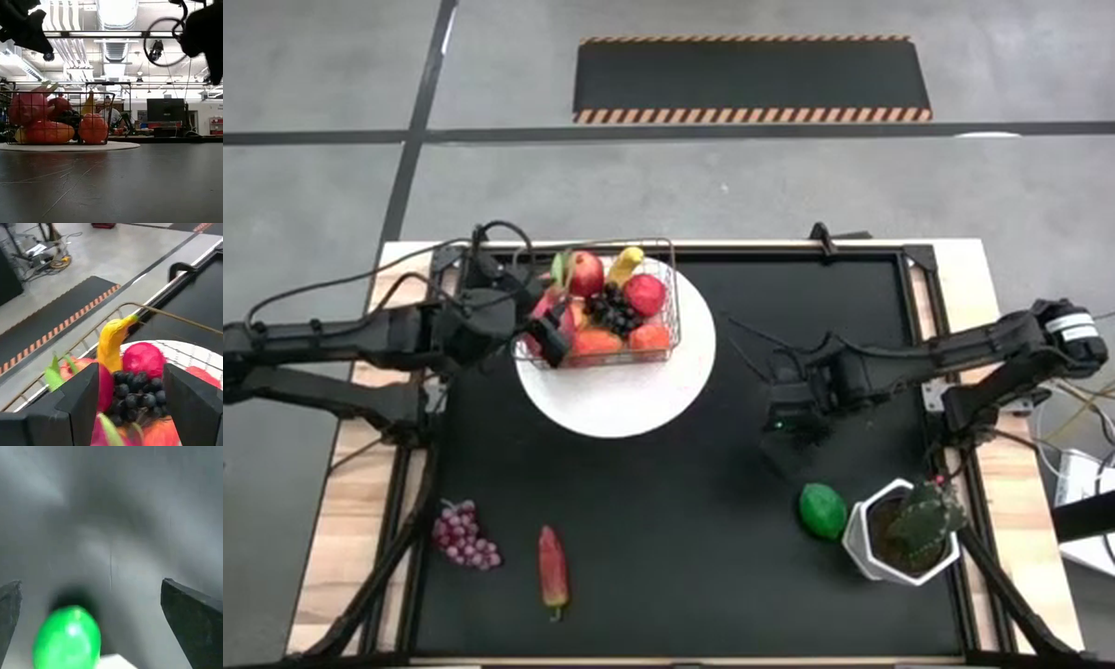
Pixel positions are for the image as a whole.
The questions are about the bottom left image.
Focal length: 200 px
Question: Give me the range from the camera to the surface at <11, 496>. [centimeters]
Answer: I'd estimate 18.9 centimeters.

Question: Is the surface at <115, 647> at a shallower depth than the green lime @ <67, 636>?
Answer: no

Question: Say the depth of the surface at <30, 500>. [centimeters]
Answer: 19.1 centimeters or so.

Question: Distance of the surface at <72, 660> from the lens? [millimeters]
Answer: About 180 millimeters from the camera.

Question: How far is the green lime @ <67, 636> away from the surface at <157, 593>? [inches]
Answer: Straight line: 4.1 inches.

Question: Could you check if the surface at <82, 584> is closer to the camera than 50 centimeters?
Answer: yes

